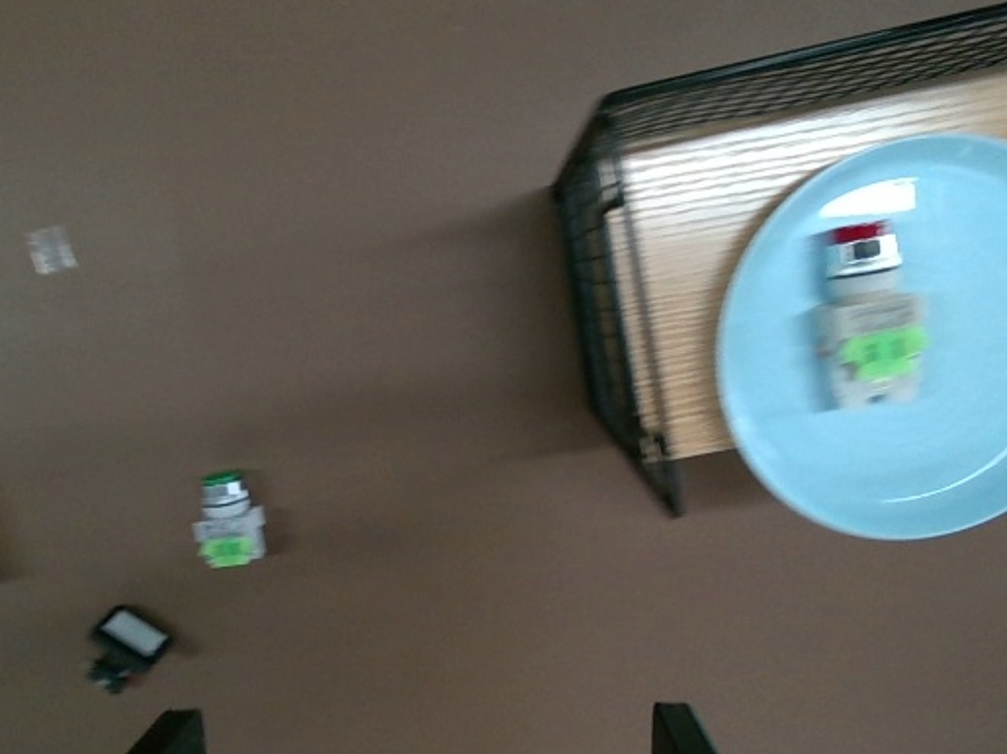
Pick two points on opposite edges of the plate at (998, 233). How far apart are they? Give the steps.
True size ≈ 18.4 cm
Opposite edges: (909, 139), (909, 538)
Apparent size = 538 − 139 = 399 px
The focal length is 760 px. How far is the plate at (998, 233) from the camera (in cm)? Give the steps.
Depth = focal length × true size / apparent size = 760 × 18.4 / 399 = 35.0 cm
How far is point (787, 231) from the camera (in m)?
0.350
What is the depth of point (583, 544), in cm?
55.1
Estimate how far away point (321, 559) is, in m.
0.559
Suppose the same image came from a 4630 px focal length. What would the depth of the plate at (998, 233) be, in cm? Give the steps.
Depth = focal length × true size / apparent size = 4630 × 18.4 / 399 = 213.5 cm
